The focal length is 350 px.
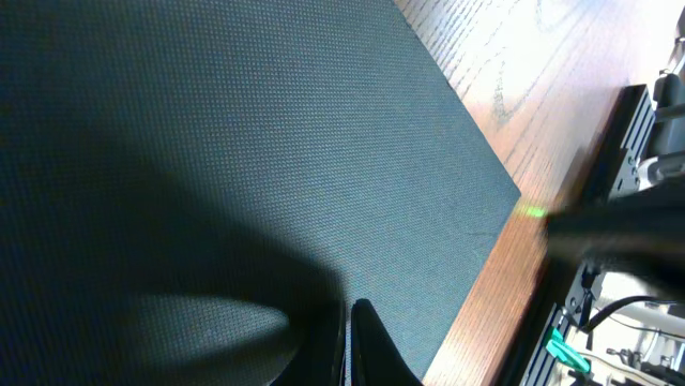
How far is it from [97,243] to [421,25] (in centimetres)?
22.4

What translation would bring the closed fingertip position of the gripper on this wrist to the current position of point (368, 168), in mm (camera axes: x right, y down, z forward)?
(8, -41, 3)

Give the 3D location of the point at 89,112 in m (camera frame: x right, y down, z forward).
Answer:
(-0.045, -0.014, 0.061)

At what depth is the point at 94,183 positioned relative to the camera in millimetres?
63

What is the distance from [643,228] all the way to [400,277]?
0.095 m

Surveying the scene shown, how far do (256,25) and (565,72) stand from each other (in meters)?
0.367

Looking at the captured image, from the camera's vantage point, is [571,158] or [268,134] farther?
[571,158]

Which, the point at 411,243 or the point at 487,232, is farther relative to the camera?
the point at 487,232

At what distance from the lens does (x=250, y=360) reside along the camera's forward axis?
84mm

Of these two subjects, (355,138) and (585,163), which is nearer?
(355,138)

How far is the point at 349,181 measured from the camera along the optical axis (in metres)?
0.095

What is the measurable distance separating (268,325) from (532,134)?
315 mm

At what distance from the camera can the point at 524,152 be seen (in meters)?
0.315

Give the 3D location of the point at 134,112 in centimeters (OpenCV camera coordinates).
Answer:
(-4.0, -1.5, 6.5)

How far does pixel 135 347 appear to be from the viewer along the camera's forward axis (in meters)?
0.070

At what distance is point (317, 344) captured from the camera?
68mm

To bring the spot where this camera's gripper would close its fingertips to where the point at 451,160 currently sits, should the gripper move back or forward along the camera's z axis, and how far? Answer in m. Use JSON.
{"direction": "forward", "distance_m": 0.020}

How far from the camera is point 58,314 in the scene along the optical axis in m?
0.063

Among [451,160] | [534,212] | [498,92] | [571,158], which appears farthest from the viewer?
[571,158]

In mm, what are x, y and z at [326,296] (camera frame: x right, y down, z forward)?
(-5, 28, 93)

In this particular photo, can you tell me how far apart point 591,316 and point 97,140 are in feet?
1.488

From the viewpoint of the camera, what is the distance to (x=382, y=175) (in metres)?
0.101

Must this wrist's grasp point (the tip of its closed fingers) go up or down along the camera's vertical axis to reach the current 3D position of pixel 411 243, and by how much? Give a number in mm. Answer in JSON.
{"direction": "up", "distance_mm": 18}

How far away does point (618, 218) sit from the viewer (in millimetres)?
133

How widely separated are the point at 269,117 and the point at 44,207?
0.046 meters

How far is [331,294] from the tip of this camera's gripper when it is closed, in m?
0.007

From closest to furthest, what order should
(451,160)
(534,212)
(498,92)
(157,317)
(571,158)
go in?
(157,317), (451,160), (498,92), (534,212), (571,158)
